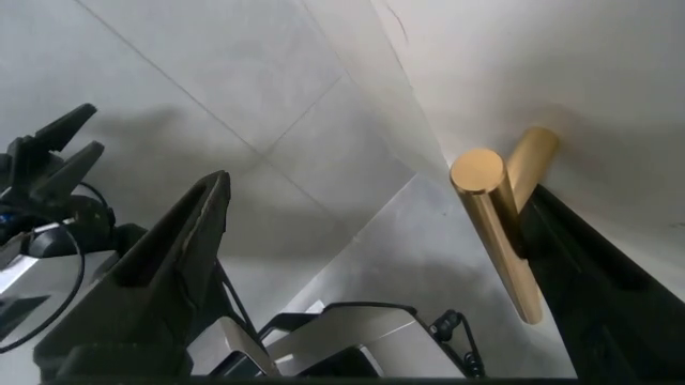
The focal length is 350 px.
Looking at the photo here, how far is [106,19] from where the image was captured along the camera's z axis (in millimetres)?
365

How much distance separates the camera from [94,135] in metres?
0.441
